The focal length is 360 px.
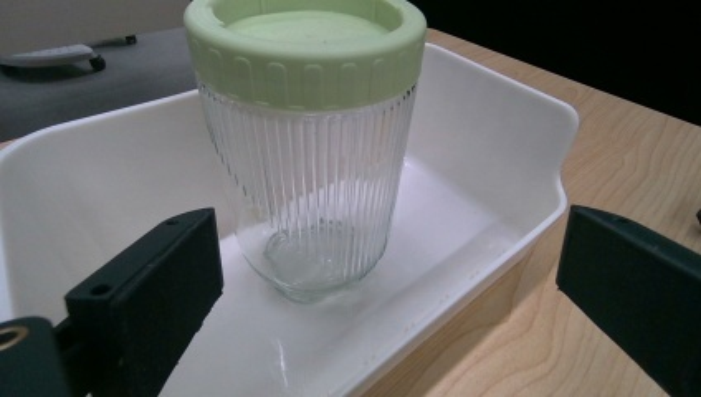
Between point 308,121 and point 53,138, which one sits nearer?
point 308,121

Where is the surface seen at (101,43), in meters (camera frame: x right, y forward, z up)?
(-1.283, 1.833, 0.798)

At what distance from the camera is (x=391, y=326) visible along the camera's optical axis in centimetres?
18.7

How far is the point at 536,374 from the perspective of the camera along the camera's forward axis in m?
0.17

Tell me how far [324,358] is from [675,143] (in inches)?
15.06

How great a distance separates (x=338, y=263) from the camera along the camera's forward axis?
155mm

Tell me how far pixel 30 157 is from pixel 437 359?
0.647ft

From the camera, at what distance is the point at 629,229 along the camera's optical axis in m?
0.07

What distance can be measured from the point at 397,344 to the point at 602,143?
1.029ft

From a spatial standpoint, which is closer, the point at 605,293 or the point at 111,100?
the point at 605,293

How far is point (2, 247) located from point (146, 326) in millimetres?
74

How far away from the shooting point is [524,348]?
183 millimetres

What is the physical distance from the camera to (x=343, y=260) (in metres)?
0.15

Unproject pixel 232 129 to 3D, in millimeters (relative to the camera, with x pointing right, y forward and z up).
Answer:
(-37, 113, 22)

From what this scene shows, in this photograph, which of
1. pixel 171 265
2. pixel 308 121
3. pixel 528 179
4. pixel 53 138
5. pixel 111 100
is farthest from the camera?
pixel 111 100

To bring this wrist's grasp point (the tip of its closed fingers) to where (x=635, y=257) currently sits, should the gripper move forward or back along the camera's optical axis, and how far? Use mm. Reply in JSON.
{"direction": "back", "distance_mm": 43}

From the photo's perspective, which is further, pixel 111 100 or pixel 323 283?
pixel 111 100

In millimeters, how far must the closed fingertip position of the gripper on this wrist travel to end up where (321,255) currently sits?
45

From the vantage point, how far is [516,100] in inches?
8.10

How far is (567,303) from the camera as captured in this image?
20.4 centimetres

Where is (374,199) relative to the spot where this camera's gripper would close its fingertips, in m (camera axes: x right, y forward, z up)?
(0.000, 0.026, 0.007)

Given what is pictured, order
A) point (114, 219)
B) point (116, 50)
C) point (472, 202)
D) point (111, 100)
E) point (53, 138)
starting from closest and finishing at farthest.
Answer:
point (53, 138), point (114, 219), point (472, 202), point (111, 100), point (116, 50)

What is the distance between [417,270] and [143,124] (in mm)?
163

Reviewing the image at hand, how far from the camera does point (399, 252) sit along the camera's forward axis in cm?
22.1

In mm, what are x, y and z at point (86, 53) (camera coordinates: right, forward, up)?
(-1148, 1547, 631)

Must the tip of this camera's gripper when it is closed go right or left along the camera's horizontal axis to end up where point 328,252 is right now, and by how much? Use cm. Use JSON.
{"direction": "left", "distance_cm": 1.9}

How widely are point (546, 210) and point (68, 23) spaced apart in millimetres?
1423
